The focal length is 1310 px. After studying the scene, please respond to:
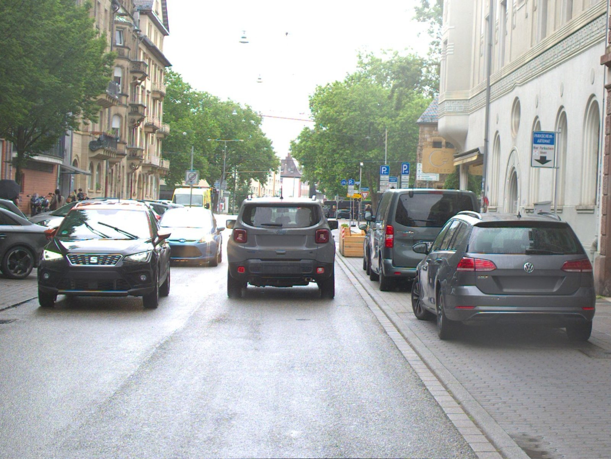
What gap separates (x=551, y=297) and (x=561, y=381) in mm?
2571

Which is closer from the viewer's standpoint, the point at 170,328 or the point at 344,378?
the point at 344,378

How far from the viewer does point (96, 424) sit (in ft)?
29.9

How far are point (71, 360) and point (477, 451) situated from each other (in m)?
5.51

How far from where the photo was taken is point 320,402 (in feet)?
33.6

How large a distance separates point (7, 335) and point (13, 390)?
14.9ft

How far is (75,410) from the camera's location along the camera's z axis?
9.63m

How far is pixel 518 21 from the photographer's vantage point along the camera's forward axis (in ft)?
118

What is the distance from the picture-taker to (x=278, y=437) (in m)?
8.67

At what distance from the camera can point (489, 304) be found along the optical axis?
14.1 metres

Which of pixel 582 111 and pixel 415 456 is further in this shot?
pixel 582 111

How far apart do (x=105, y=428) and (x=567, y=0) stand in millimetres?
22263

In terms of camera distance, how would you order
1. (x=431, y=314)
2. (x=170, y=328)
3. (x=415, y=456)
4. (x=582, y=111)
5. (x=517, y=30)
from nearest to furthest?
(x=415, y=456) < (x=170, y=328) < (x=431, y=314) < (x=582, y=111) < (x=517, y=30)

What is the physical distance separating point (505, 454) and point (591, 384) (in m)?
3.43

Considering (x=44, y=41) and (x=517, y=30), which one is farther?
(x=517, y=30)

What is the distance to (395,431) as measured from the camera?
29.5 feet

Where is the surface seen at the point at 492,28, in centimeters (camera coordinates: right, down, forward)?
(589, -630, 4119)

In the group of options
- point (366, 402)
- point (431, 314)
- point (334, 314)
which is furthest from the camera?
point (334, 314)

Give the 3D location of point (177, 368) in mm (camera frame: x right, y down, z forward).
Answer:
(-1206, 1295, 12351)

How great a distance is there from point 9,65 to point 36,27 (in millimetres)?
1265

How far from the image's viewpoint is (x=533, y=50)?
109 feet

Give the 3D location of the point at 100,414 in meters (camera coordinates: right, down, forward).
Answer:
(-1.49, 1.33, 9.55)

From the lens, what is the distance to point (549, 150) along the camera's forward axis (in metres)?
26.6
